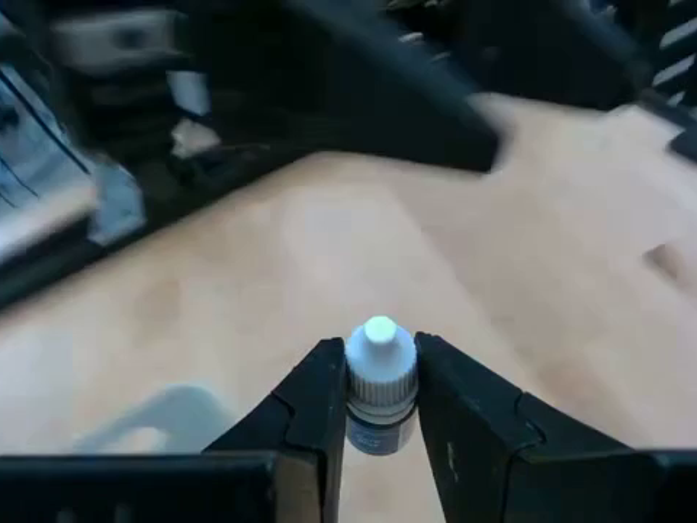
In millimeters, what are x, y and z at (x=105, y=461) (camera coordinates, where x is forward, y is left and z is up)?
(35, 19, -15)

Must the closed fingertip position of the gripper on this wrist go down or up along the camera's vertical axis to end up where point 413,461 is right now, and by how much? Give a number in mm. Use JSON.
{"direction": "down", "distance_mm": 82}

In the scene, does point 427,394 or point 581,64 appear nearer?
point 427,394

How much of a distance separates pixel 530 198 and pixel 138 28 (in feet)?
0.93

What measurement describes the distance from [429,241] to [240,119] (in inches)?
8.92

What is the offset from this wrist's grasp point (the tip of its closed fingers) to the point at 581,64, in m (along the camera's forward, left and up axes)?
(0.015, -0.054, 0.071)

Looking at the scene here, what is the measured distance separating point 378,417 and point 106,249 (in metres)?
0.41

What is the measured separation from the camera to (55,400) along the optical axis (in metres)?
0.34

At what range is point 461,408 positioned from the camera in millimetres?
75

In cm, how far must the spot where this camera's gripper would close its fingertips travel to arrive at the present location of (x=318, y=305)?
21.9

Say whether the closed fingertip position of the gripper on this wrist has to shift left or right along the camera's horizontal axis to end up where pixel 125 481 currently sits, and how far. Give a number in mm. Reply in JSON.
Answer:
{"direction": "left", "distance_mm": 23}

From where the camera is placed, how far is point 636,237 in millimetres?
289

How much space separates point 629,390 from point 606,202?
0.13 meters

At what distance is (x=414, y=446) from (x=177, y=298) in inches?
8.85

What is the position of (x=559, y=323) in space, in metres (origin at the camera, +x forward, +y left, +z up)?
(0.268, -0.118, -0.035)

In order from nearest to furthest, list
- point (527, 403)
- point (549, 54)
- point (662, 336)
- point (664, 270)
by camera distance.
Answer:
point (527, 403)
point (549, 54)
point (662, 336)
point (664, 270)

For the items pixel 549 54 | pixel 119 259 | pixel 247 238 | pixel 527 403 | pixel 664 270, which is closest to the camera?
pixel 527 403

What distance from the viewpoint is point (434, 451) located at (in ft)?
0.29

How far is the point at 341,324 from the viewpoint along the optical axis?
1.021 feet

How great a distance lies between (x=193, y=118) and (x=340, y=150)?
0.157 feet

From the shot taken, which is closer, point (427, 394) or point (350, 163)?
point (427, 394)

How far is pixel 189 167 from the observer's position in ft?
1.50

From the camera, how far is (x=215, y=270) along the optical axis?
15.03 inches

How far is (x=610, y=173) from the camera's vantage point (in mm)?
326

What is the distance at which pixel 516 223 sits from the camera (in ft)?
1.06

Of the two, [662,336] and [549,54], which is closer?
[549,54]

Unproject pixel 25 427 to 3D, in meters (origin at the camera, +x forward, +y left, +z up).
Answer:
(0.333, 0.238, -0.122)
